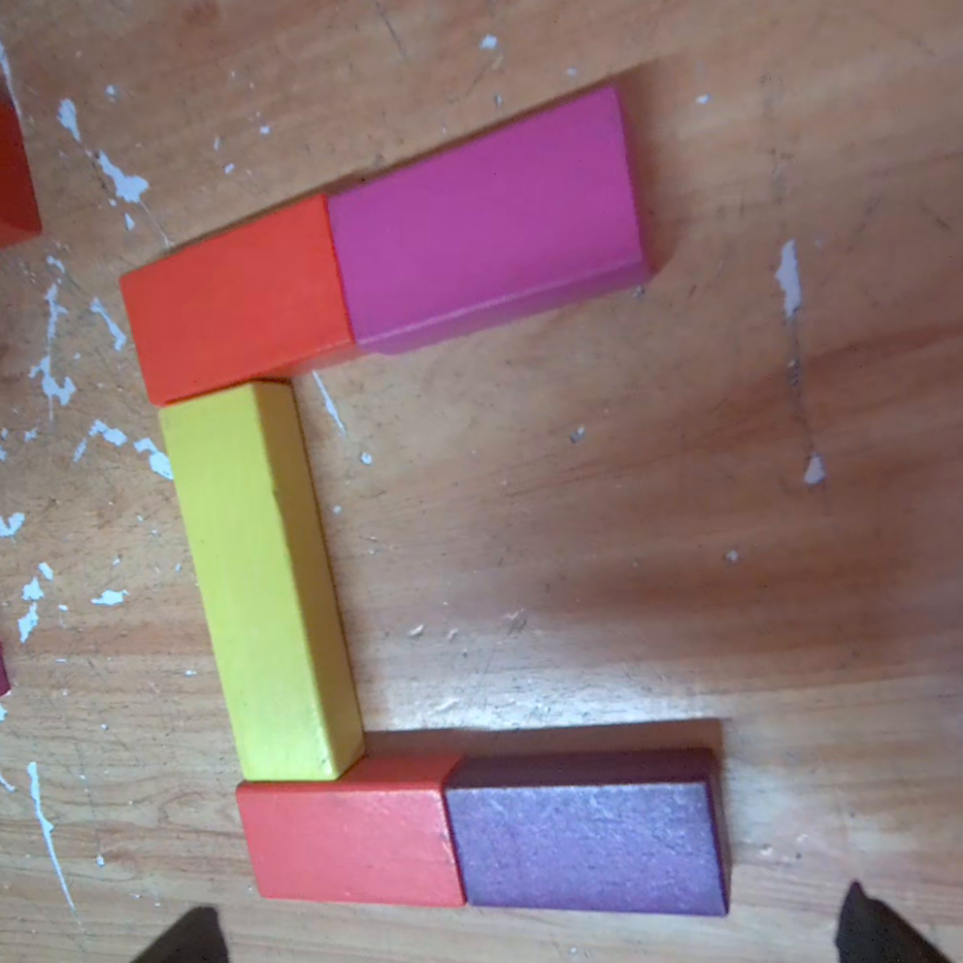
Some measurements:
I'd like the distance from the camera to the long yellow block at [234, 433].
About 15.1 centimetres from the camera.

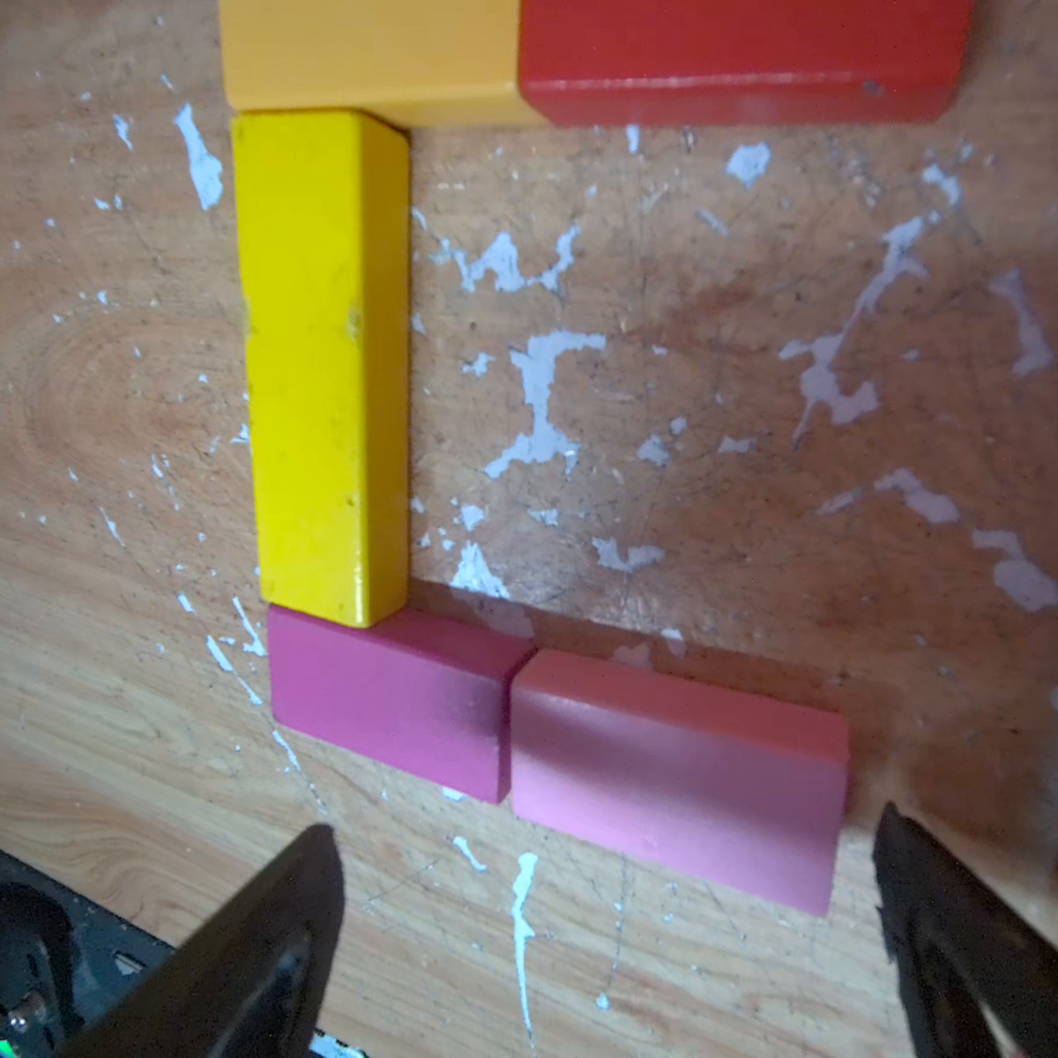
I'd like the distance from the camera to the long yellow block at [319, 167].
About 10.6 centimetres from the camera.

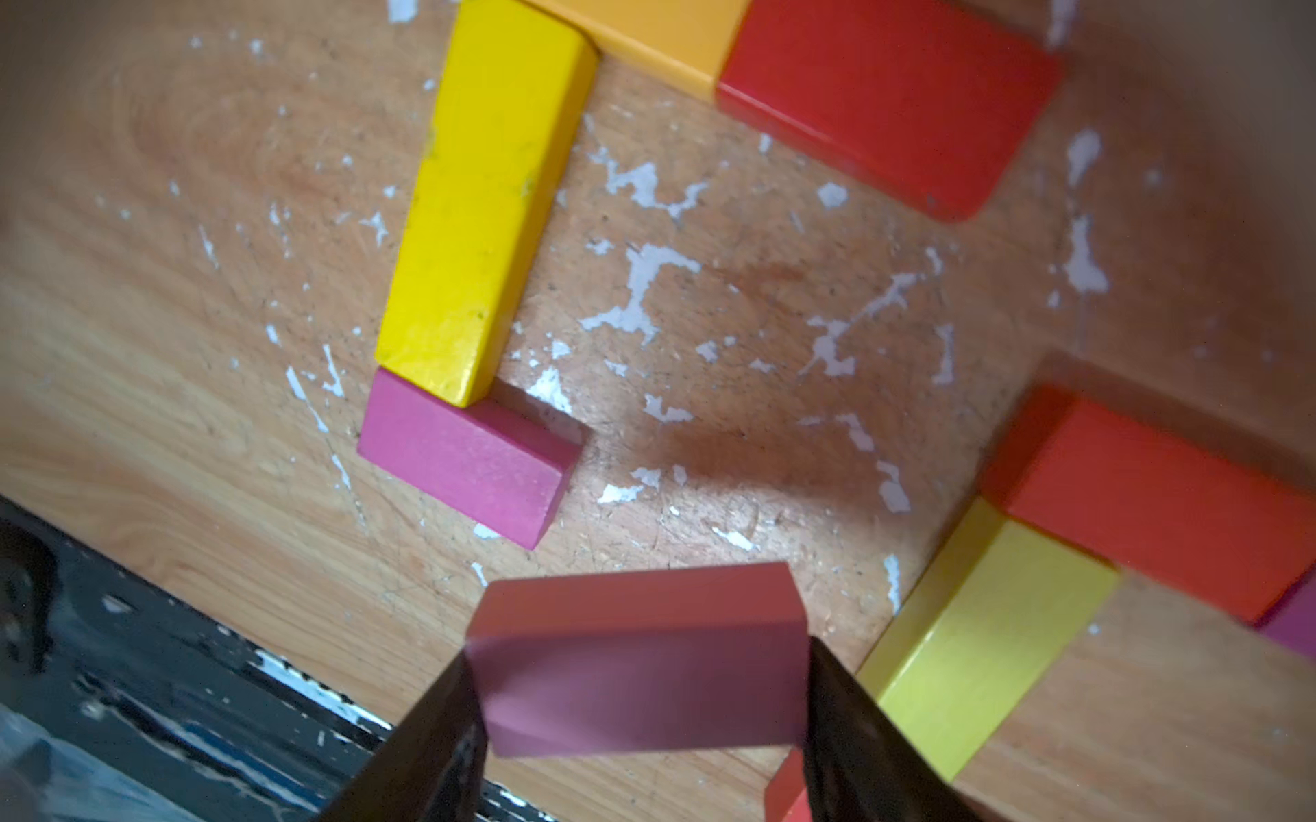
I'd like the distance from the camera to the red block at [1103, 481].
About 10.1 centimetres from the camera.

